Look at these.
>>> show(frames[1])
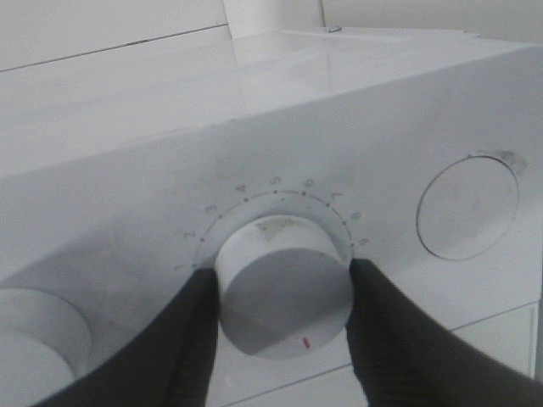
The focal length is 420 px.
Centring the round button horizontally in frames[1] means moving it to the left.
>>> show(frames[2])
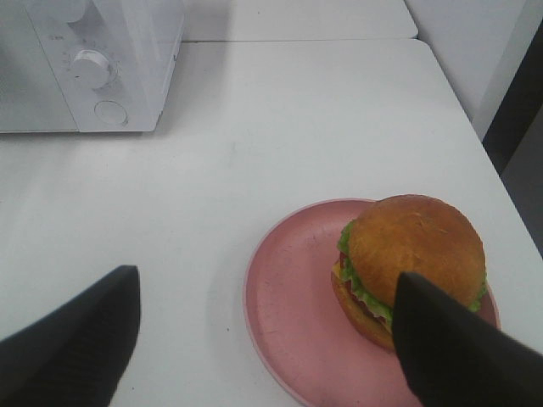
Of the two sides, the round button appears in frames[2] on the left.
